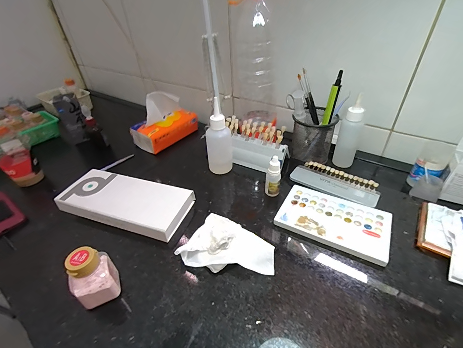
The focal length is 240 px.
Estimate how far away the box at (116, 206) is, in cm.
41.1
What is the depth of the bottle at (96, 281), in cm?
28.4
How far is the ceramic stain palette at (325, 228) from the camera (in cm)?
36.9
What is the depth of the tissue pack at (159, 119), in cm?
70.3
